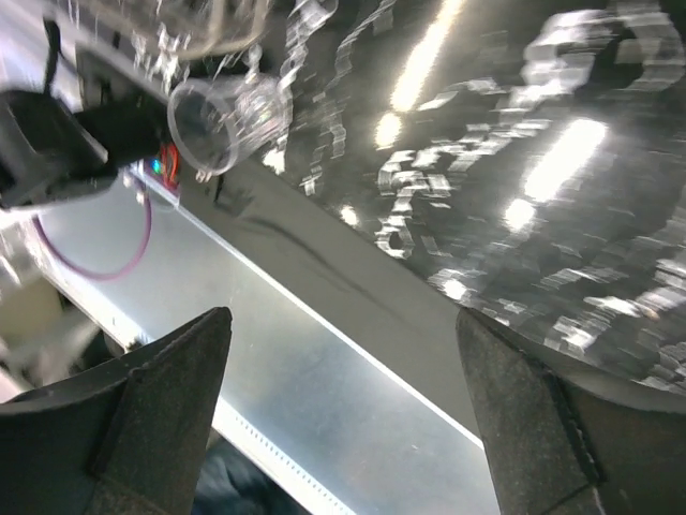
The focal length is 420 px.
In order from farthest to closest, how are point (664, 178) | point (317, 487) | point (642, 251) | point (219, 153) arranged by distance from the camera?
point (317, 487)
point (219, 153)
point (642, 251)
point (664, 178)

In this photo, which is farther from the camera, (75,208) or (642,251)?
(75,208)

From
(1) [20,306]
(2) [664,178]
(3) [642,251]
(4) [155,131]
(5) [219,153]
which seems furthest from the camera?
(1) [20,306]

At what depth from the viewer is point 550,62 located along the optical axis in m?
0.23

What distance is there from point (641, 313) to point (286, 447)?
538mm

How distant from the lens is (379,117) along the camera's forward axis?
11.65 inches

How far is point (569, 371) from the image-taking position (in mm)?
86

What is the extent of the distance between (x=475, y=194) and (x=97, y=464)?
0.27 meters

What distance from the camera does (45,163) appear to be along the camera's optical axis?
0.31 m

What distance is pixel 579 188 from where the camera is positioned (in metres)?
0.25

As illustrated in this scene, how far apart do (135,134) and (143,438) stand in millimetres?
370

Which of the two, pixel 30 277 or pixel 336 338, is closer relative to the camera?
pixel 336 338

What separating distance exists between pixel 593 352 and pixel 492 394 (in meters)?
0.23

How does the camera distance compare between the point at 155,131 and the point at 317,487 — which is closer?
the point at 155,131

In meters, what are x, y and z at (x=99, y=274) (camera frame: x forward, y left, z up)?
(0.691, 0.412, -0.020)

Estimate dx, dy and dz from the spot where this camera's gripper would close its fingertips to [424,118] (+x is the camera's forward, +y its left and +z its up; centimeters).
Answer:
(13.0, -5.4, 11.5)

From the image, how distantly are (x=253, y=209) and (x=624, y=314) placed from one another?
31.8 centimetres

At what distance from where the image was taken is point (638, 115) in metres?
0.22

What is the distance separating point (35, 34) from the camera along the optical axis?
45.4 centimetres

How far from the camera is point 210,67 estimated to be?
353 mm

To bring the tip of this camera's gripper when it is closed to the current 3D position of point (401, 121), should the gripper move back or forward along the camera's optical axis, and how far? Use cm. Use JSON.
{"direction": "forward", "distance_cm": 14.0}

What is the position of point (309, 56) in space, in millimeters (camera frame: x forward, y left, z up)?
(301, 27, 148)

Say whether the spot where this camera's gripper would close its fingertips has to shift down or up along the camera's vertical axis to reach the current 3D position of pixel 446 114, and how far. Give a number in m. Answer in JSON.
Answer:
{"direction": "up", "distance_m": 0.115}

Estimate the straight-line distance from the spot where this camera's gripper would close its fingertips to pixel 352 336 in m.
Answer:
0.29

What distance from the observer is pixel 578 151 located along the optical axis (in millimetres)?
242

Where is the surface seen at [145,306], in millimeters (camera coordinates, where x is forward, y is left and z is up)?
(657, 318, -69)

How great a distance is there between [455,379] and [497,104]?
9.48 inches
